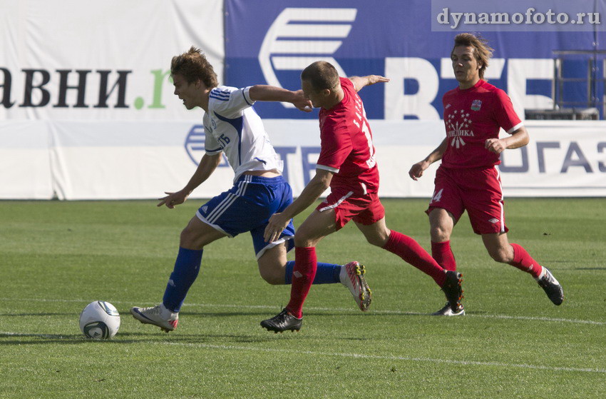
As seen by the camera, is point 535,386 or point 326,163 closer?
point 535,386

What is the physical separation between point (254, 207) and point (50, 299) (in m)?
3.90

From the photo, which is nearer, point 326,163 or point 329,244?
point 326,163

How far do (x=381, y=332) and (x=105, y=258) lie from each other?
989cm

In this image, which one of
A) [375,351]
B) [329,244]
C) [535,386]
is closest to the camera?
[535,386]

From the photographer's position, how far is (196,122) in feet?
127

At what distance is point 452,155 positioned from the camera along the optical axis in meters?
15.1

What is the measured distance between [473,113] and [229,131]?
2.69 m

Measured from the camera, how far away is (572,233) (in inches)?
1139

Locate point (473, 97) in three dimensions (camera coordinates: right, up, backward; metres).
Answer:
(1.27, 0.76, -14.88)

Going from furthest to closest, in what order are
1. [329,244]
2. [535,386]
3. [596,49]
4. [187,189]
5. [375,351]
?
[596,49]
[329,244]
[187,189]
[375,351]
[535,386]

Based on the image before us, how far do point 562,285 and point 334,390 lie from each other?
29.4 feet

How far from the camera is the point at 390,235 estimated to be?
45.8 ft

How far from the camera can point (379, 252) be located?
2433cm

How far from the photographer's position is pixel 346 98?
12398 millimetres

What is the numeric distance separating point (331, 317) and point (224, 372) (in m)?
4.15

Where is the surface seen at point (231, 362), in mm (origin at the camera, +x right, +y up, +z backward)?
(-386, -875, -10734)

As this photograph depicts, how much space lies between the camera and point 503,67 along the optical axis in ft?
164

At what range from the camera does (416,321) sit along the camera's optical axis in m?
13.9

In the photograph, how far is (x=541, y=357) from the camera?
11047 mm

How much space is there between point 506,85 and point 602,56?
97.2 inches

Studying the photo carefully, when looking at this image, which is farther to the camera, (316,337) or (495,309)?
(495,309)

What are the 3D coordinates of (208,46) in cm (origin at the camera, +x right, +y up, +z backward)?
(-228, 370, -4819)
